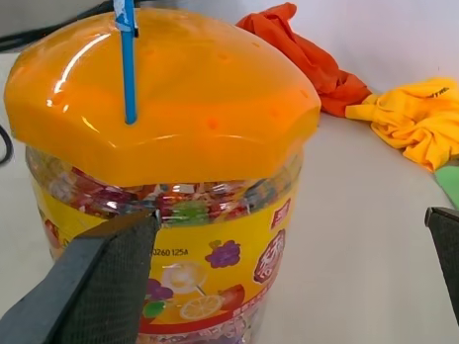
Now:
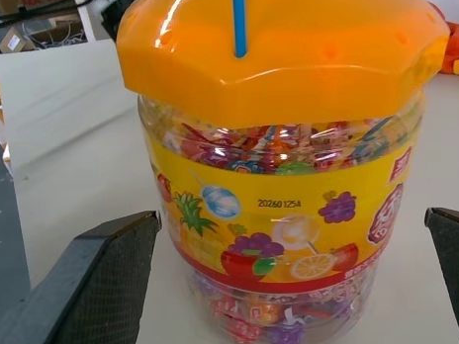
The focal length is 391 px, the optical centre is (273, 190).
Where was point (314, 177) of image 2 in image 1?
[199, 228]
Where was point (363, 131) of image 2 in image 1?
[246, 187]
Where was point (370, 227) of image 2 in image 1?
[255, 269]
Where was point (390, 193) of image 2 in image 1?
[272, 238]
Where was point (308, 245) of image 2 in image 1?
[196, 288]
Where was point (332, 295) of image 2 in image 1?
[222, 332]
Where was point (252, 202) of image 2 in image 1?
hidden
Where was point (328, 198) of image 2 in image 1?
[214, 246]
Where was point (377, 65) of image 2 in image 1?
[254, 136]
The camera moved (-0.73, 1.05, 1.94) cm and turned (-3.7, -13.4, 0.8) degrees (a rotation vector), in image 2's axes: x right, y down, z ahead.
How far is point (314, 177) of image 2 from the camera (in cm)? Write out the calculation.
Same point in image 1: (199, 228)
Lens distortion: small
With the camera's turn undone = (199, 228) rotated by (3.7, 13.4, -0.8) degrees = (292, 202)
Parallax in y = 202 - 177 = 25 px
Pixels from centre = 202 - 190 = 12 px
Depth = (focal length * move down - pixels from centre * move ahead) / parallax = (391 * 1.05 - 12 * 1.94) / 25 = (410.55 - 23.28) / 25 = 387.27 / 25 = 15.5 cm
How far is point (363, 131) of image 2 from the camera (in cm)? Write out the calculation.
Same point in image 1: (246, 187)
Lens distortion: small
With the camera's turn undone = (246, 187) rotated by (3.7, 13.4, -0.8) degrees = (338, 161)
Parallax in y = 161 - 131 = 30 px
Pixels from centre = 161 - 190 = -29 px
Depth = (focal length * move down - pixels from centre * move ahead) / parallax = (391 * 1.05 - (-29) * 1.94) / 30 = (410.55 - (-56.26)) / 30 = 466.81 / 30 = 15.6 cm
